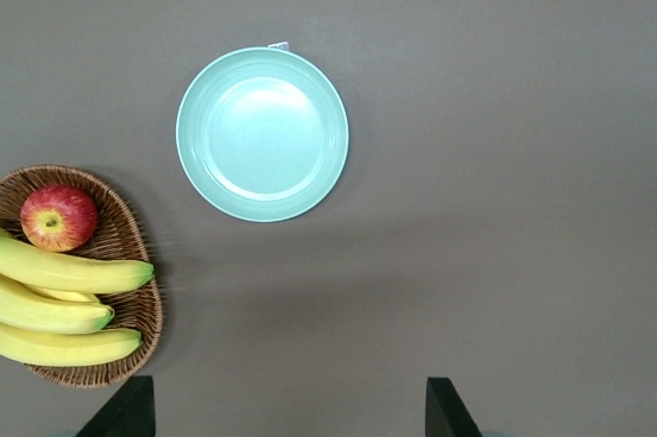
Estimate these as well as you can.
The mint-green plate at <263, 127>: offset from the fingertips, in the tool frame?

Left by 5.8 cm / up by 12.9 cm / forward by 39.1 cm

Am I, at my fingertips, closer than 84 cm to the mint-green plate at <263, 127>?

Yes

